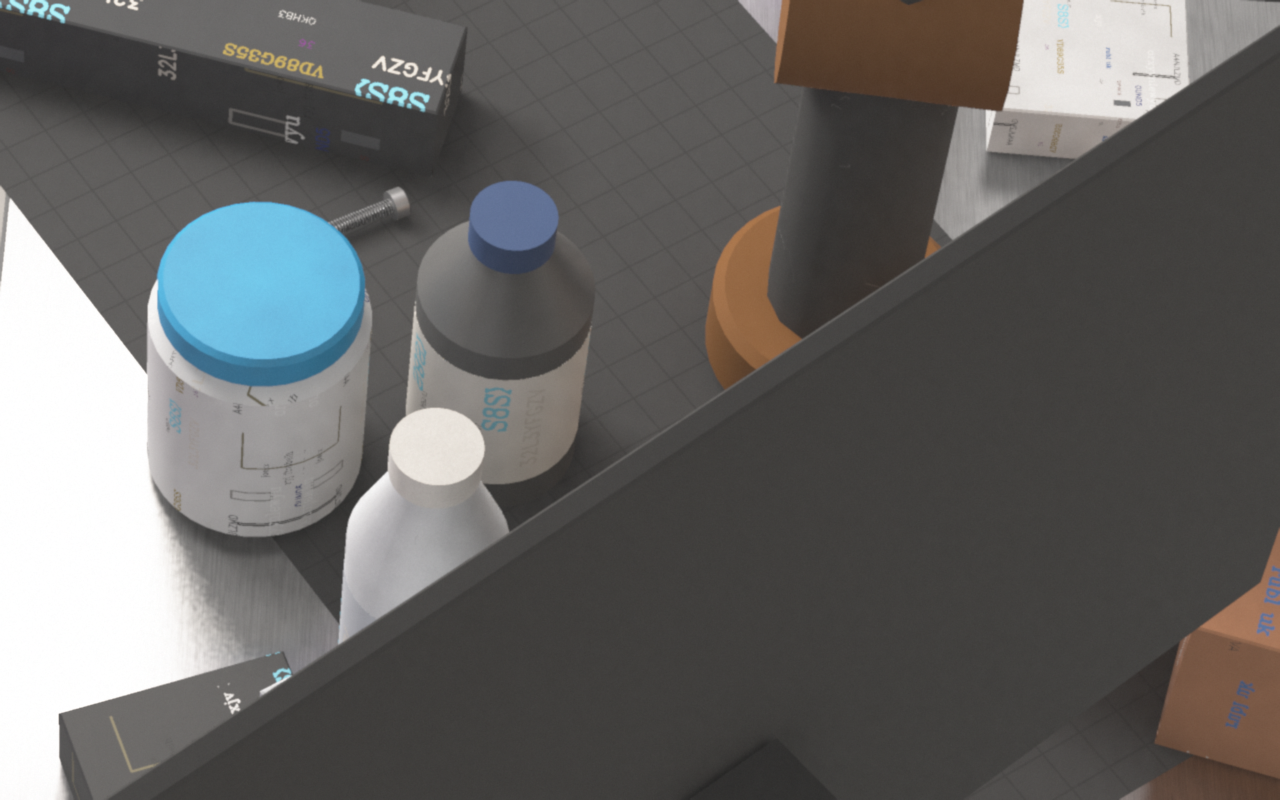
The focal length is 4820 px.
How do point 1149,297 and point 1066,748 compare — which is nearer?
point 1149,297

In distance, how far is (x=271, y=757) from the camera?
112.2 centimetres

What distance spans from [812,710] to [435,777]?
0.596ft

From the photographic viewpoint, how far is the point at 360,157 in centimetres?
180.4

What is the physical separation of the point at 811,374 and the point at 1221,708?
50.7 centimetres

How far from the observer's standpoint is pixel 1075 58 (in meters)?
1.83

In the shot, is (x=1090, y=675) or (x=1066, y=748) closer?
(x=1090, y=675)

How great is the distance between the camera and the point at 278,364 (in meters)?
1.62

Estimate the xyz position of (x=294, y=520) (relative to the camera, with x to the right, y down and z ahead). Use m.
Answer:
(-0.121, 0.042, 1.692)

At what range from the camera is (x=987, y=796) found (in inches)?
65.56

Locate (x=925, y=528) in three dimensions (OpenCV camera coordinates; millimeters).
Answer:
(78, 35, 1313)

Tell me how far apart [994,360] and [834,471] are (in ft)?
0.19

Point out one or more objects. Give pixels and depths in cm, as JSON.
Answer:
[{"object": "bottle", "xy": [506, 337], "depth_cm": 164.3}, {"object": "jar", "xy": [257, 369], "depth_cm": 161.9}]

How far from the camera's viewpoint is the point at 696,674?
4.167 feet

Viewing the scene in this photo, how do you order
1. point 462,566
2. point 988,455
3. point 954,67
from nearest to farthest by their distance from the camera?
1. point 462,566
2. point 988,455
3. point 954,67

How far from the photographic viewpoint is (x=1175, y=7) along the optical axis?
72.92 inches

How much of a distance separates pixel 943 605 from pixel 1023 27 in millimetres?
519

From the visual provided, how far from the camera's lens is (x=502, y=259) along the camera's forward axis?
1627 millimetres
